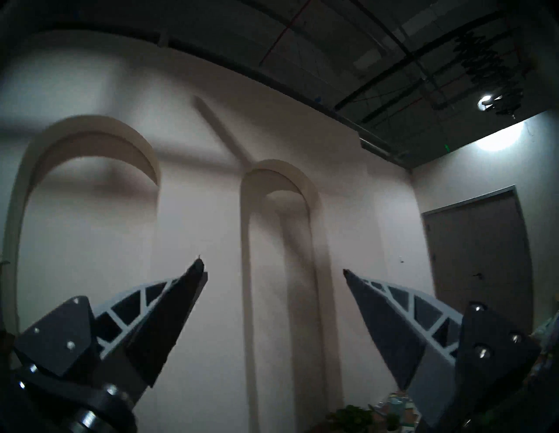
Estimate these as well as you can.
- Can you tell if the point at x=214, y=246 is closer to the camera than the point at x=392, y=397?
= Yes.
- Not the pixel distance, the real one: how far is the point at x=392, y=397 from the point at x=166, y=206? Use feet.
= 8.3
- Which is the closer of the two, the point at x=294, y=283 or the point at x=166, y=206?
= point at x=166, y=206
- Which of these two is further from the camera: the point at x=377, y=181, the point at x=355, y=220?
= point at x=377, y=181
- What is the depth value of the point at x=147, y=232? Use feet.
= 4.0
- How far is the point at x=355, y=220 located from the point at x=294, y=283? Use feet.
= 2.9
